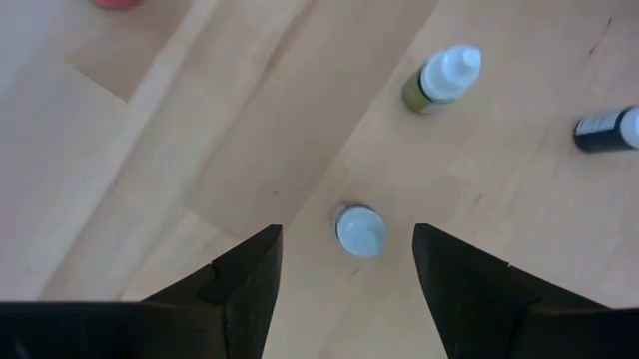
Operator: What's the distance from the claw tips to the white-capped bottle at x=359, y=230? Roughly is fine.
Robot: 13 mm.
